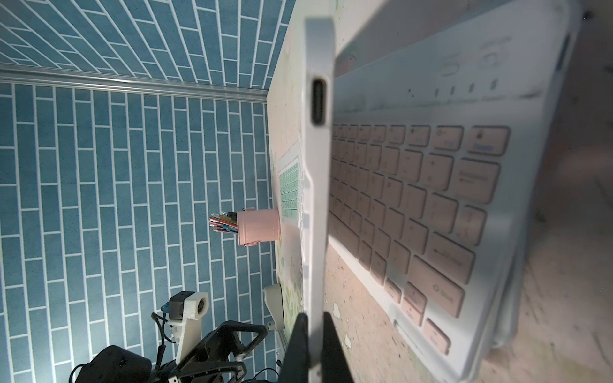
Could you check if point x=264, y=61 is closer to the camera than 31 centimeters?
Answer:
no
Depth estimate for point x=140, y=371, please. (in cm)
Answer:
around 30 centimeters
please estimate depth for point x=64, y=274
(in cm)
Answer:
around 59 centimeters
